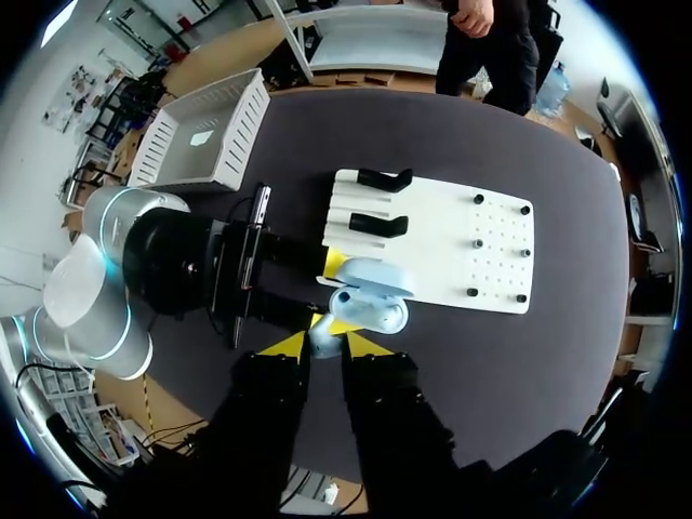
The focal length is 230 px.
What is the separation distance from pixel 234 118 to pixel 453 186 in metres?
0.335

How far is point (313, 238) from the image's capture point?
0.309m

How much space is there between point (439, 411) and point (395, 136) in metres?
0.401

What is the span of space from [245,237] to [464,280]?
0.810ft

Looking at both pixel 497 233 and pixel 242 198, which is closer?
pixel 497 233

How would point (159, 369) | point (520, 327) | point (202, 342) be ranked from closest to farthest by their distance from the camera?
point (520, 327), point (202, 342), point (159, 369)

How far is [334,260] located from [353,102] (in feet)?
1.049

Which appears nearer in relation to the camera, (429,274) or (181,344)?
(429,274)

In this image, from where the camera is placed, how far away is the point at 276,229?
0.325 metres

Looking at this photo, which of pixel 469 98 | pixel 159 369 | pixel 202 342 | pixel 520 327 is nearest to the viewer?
pixel 520 327

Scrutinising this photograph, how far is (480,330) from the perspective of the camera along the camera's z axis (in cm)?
23.8

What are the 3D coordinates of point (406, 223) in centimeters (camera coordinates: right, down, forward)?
(7.9, -3.1, 23.8)

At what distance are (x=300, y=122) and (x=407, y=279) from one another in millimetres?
343

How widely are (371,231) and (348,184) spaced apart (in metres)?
0.080

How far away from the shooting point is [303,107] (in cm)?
35.2

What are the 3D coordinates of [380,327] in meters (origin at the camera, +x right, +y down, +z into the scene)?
(0.028, 0.044, 0.128)

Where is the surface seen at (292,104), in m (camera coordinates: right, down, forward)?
(-0.076, -0.278, 0.360)

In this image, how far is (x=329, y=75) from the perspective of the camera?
1.213 metres

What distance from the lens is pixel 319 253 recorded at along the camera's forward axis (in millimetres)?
150

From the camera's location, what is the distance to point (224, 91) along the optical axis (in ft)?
1.161

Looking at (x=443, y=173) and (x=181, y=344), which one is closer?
(x=443, y=173)

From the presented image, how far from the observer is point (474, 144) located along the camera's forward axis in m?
0.272

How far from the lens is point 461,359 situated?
238 millimetres
